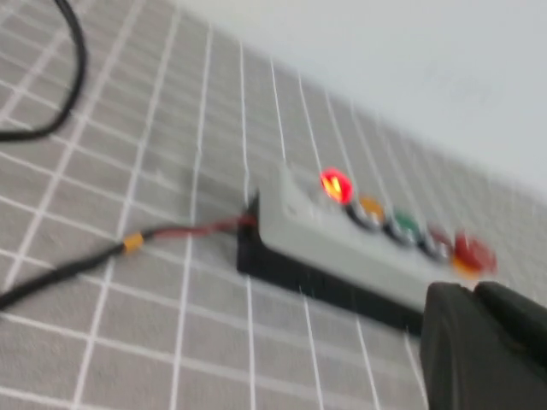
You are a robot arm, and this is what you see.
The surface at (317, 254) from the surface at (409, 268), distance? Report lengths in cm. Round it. 7
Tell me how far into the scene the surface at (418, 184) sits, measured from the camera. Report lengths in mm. 670
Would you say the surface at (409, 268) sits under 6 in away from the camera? no
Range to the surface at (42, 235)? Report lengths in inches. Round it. 12
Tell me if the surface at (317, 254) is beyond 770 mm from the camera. no
